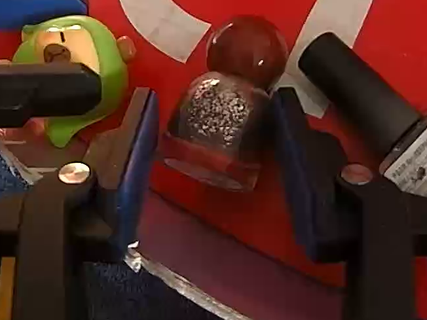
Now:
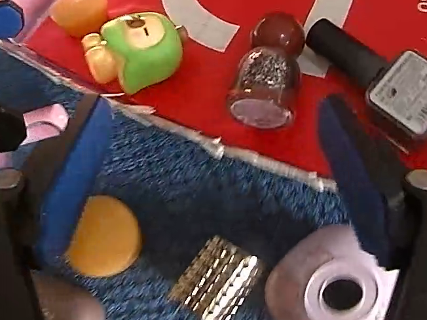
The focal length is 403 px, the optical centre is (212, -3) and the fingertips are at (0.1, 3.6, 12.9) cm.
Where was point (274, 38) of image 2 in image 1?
[239, 56]
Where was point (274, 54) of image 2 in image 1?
[232, 88]
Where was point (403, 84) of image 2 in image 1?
out of view
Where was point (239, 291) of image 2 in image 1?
out of view
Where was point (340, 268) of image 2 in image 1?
out of view
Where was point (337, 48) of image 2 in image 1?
[345, 82]
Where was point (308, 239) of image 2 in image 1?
out of view
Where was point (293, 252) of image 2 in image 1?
out of view
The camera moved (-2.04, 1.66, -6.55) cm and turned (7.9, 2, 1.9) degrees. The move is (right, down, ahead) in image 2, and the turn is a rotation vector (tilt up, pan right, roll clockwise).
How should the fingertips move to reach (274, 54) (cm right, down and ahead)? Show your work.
Match in image 1: (232, 88)
Lens distortion: small
Without the rotation = (232, 88) rotated by (-7.9, -2, -1.9) degrees = (223, 148)
Parallax in y = 148 - 54 = 94 px
Pixels from centre = 148 - (-3) = 151 px
Depth = (focal length * move down - pixels from centre * move ahead) / parallax = (403 * 1.66 - 151 * (-6.55)) / 94 = (668.98 - (-989.05)) / 94 = 1658.03 / 94 = 17.6 cm
Right of the camera = (x - centre x) * depth / focal length = (274 - 212) * 17.6 / 403 = 2.7 cm
Down from the camera = (y - centre y) * depth / focal length = (54 - (-3)) * 17.6 / 403 = 2.5 cm
Offset = (right, down, depth) - fingertips = (2.7, 2.5, 17.6) - (0.1, 3.6, 12.9) = (2.6, -1.1, 4.7) cm
Would closing now pinch that exact spot? no
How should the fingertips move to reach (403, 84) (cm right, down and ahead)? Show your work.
Match in image 1: out of view, so can't triangulate
Estimated depth: about 14.7 cm
Right of the camera: about 7.7 cm
Down from the camera: about 3.5 cm
Offset = (right, down, depth) - fingertips = (7.7, 3.5, 14.7) - (0.1, 3.6, 12.9) = (7.6, -0.1, 1.8) cm
Would closing now pinch that exact spot? no
